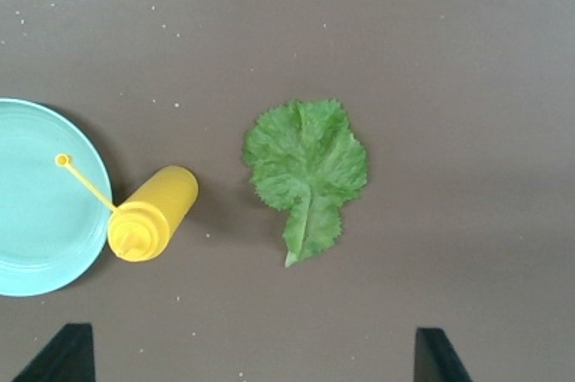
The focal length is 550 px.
Prompt: Were this image turned on its side counterclockwise, would the leaf be shown below or above the yellow squeeze bottle near column 145, row 222?
Options: above | below
Response: above

Prompt: From the camera's view, is it untrue that the yellow squeeze bottle near column 145, row 222 is not to the right of the leaf?
Options: yes | no
Response: no

Prompt: Zoomed in at the bottom of this image and scrolling up, which of the leaf or the yellow squeeze bottle near column 145, row 222 comes into view first?
Options: the leaf | the yellow squeeze bottle
Response: the yellow squeeze bottle

